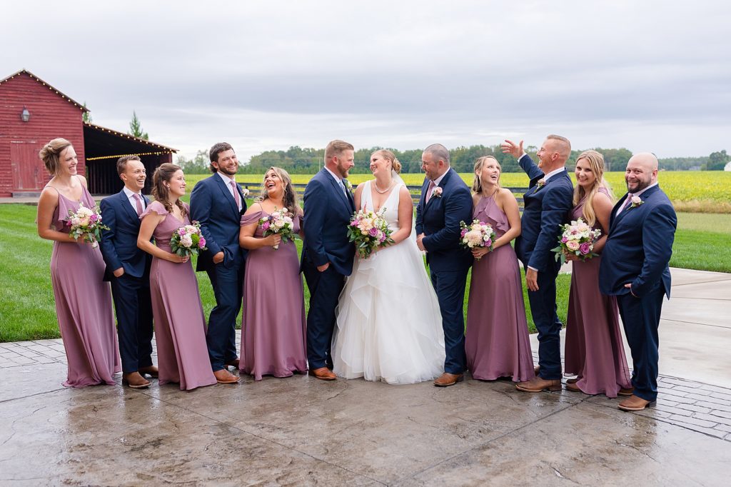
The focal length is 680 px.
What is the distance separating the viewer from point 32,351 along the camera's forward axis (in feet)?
26.8

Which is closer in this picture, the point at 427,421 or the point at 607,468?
the point at 607,468

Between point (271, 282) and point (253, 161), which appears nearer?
point (271, 282)

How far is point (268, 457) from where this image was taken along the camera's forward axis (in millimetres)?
4844

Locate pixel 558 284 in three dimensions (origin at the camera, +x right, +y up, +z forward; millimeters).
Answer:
(3632, -772, 12773)

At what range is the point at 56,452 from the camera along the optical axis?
195 inches

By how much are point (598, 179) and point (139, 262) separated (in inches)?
176

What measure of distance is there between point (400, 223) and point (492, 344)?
5.03ft

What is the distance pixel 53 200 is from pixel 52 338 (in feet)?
10.5

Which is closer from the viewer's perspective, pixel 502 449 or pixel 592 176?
pixel 502 449

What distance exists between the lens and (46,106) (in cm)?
3409

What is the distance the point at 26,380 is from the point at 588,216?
5732 millimetres

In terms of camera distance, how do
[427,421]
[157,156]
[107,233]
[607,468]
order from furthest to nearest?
[157,156]
[107,233]
[427,421]
[607,468]

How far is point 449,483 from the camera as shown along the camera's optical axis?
440 cm

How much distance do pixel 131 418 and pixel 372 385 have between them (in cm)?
226

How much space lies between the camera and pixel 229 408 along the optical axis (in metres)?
5.96

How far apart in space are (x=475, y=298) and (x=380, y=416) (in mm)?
1825

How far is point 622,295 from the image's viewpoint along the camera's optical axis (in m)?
5.89

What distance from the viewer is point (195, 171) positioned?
62.9 m

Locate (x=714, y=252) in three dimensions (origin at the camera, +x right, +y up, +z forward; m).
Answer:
(8.96, -0.23, 17.42)

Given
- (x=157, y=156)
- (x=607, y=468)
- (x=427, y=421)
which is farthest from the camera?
(x=157, y=156)

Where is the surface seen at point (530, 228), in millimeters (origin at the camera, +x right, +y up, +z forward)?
(1596, 148, 6559)

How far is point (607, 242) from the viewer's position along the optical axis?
5.99 metres
